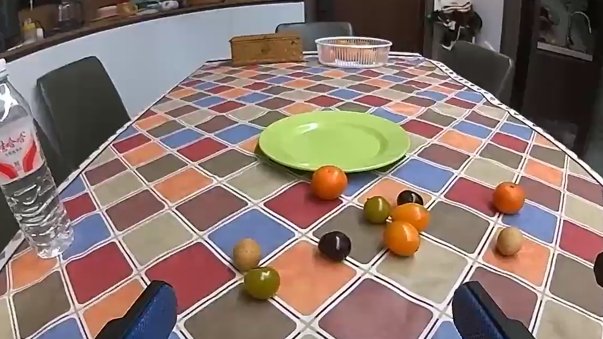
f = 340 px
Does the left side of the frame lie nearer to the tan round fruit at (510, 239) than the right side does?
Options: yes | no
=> no
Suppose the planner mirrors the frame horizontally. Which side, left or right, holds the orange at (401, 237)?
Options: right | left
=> left
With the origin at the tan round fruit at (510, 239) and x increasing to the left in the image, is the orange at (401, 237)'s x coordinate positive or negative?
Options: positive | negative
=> positive
